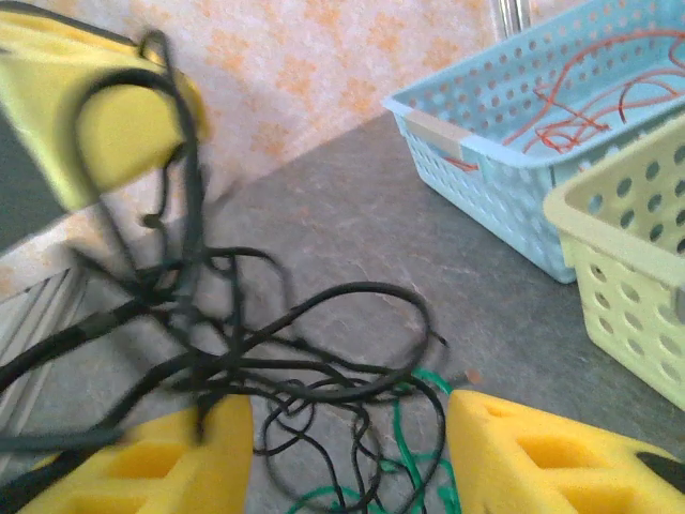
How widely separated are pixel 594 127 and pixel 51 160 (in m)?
0.382

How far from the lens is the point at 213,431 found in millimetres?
74

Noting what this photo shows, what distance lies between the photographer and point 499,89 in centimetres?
36.6

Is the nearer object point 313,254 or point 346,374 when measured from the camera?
point 346,374

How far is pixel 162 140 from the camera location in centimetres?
10.2

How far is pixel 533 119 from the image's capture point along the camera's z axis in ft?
1.264

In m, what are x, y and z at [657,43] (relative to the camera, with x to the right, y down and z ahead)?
(0.287, -0.194, 0.383)

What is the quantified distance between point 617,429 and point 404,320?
122mm

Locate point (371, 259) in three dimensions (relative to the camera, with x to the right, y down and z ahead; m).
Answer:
(0.019, 0.005, 0.323)

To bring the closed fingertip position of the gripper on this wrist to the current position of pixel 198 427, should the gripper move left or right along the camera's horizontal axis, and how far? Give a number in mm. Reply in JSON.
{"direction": "left", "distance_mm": 27}

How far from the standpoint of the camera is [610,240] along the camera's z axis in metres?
0.133

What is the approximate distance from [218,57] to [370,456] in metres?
0.517

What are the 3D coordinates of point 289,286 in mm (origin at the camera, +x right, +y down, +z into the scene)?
(-46, 26, 337)

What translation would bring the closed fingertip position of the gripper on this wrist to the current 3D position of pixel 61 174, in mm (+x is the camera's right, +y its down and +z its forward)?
(-66, -53, 2)

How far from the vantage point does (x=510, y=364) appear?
0.675 ft

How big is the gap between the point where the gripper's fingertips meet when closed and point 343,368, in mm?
155

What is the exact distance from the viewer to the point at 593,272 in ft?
0.536

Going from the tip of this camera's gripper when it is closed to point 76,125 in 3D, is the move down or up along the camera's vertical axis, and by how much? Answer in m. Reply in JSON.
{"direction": "up", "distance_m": 0.064}

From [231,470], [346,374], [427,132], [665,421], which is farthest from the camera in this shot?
[427,132]

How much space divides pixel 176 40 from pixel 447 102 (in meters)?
0.361

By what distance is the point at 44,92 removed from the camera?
3.44 inches

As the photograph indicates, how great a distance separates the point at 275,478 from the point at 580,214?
0.181m

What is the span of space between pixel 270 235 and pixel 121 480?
37.1 centimetres

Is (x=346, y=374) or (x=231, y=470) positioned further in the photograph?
(x=346, y=374)

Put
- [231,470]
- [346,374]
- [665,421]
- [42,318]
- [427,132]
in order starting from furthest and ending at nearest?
[42,318] > [427,132] > [346,374] > [665,421] > [231,470]

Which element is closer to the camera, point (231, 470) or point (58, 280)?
point (231, 470)

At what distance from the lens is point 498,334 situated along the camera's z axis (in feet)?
0.730
